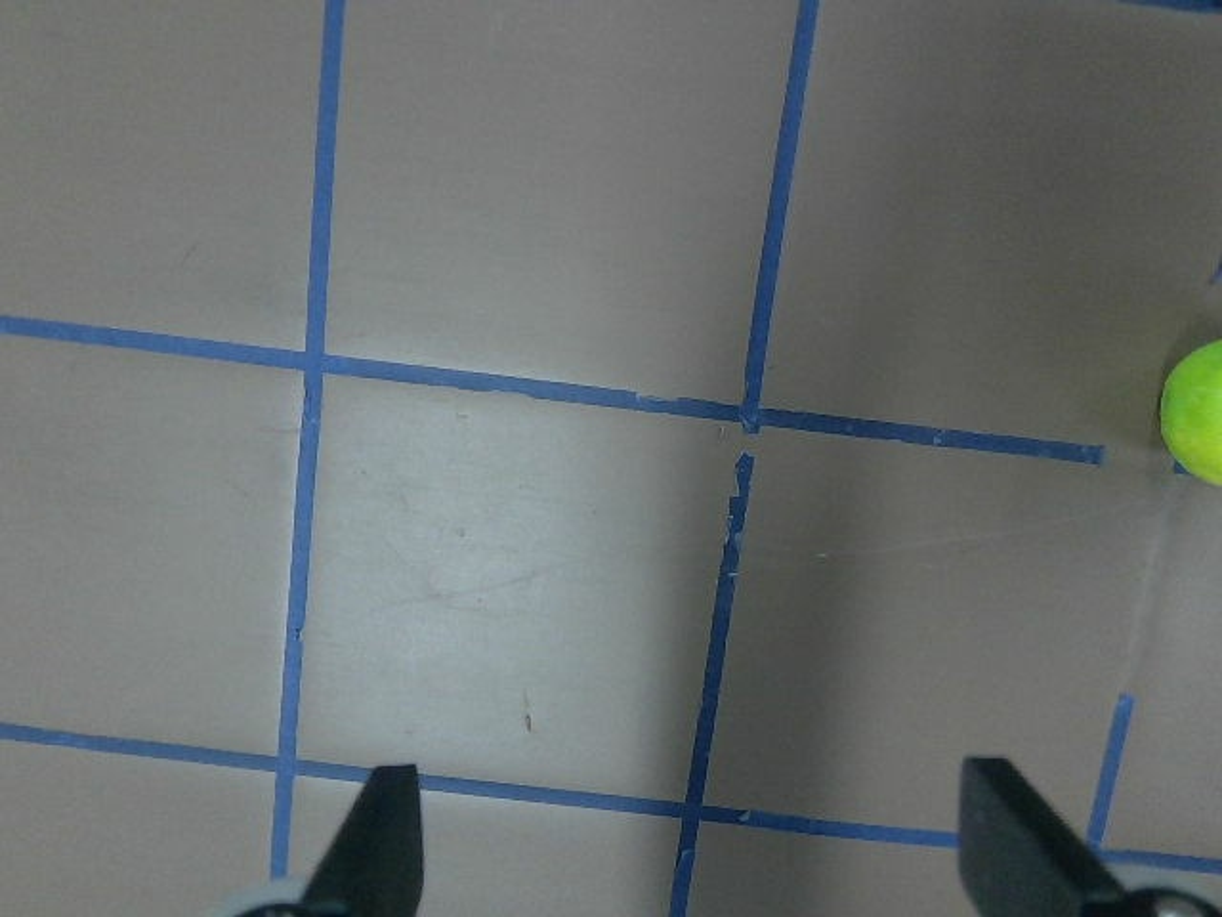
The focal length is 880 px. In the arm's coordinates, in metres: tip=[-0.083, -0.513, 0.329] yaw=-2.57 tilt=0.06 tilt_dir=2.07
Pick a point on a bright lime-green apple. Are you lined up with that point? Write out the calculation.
Bright lime-green apple: at (1190, 409)
Going straight down, the gripper lands at: (641, 465)
Gap right in the picture ≈ 0.275 m
Gap up in the picture ≈ 0.034 m
Picture right, in the arm's axes = (cos(yaw), sin(yaw)) = (cos(-2.57), sin(-2.57)) = (-0.841, -0.541)
Picture up, in the arm's axes = (-sin(yaw), cos(yaw)) = (0.541, -0.841)
Move = gap right × picture right + gap up × picture up = 0.275 × (-0.841, -0.541) + 0.034 × (0.541, -0.841) = (-0.213, -0.177) m
Goal = tip + move = (-0.083, -0.513) + (-0.213, -0.177) = (-0.296, -0.690) m
Length of the move = √((-0.213)² + (-0.177)²) = 0.277 m
Lined up (within 0.02 m)? 0.277 ≥ 0.02, so no
